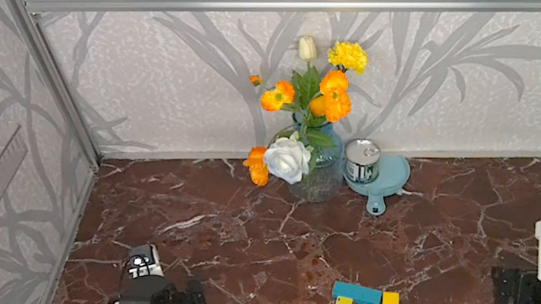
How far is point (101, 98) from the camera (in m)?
1.143
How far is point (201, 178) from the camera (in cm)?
121.0
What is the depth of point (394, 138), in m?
1.238
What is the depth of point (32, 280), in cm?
104.3
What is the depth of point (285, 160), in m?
0.841
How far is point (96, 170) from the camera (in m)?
1.246
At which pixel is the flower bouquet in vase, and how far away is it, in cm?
(306, 157), 84.8 cm
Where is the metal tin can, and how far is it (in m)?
(363, 156), 1.162 m
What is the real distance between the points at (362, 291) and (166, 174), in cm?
52.6
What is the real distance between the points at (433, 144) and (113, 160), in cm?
74.3
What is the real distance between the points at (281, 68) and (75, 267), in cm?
56.7
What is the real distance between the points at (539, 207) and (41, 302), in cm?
103.1
